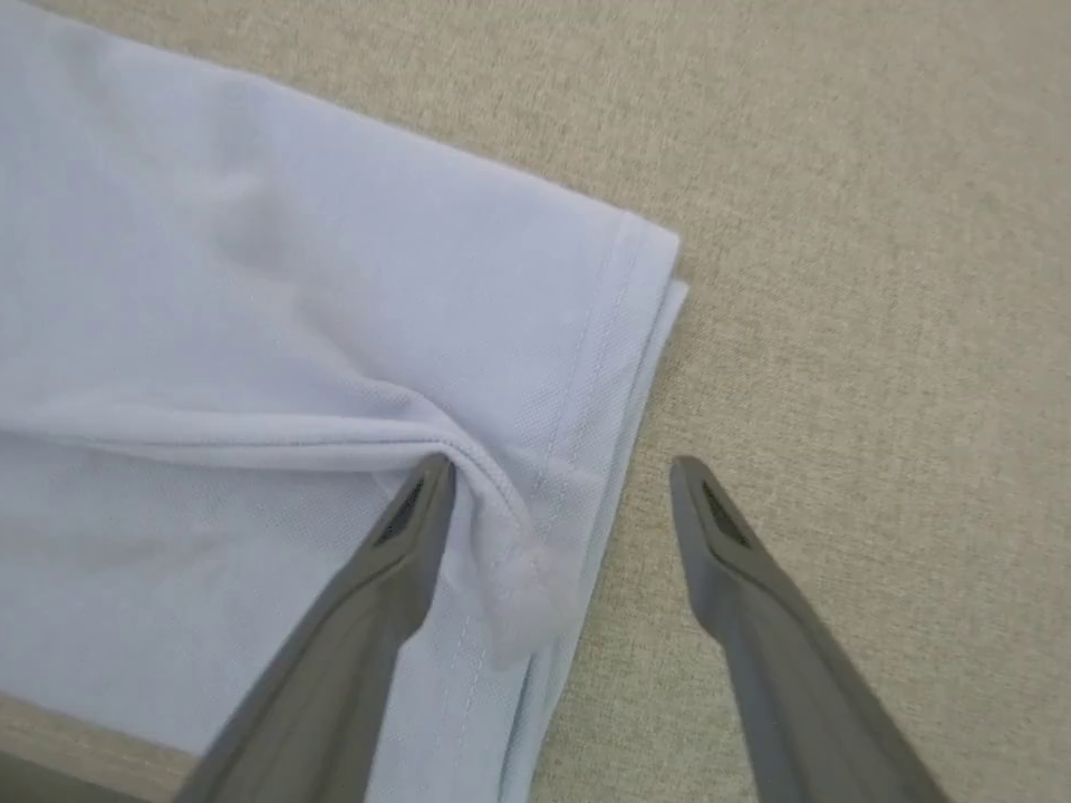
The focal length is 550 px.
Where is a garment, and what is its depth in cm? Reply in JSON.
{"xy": [216, 299], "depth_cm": 13.8}
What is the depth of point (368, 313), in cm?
14.4
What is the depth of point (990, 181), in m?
0.209
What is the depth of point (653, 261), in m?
0.150
